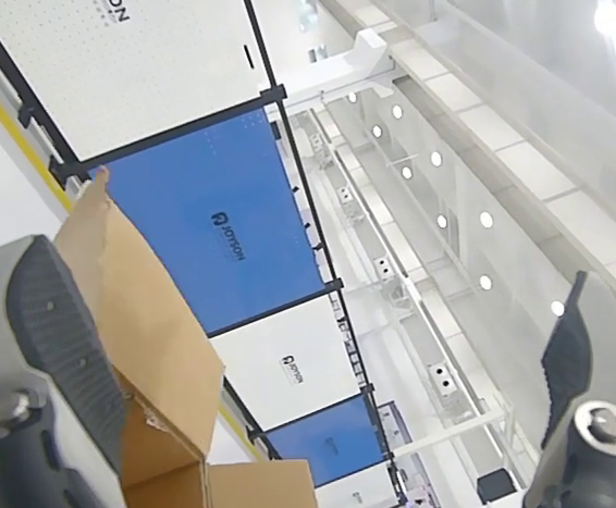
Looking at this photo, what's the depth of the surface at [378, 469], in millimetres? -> 5378 mm
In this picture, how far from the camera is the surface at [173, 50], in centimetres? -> 236.1 cm
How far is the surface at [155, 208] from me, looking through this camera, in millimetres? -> 2891 mm
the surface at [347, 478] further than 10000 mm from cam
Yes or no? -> no
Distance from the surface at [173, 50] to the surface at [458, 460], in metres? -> 5.678 m
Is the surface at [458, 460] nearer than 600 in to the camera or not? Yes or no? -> yes
